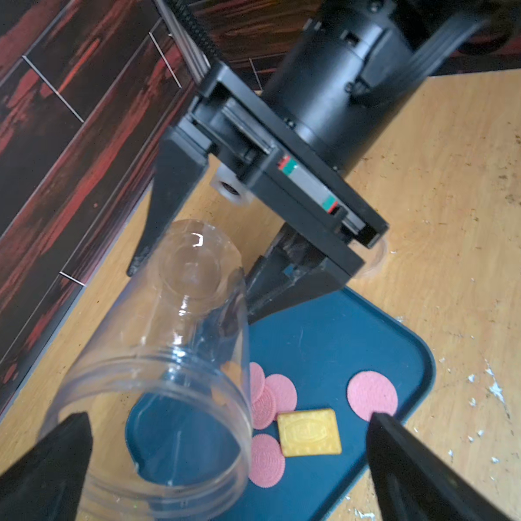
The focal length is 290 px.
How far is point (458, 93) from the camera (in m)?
0.380
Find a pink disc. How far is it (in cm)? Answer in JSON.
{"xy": [370, 391], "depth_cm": 27.2}
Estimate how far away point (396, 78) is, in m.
0.102
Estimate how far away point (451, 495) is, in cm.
6.2
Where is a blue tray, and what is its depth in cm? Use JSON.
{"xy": [333, 337], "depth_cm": 30.9}
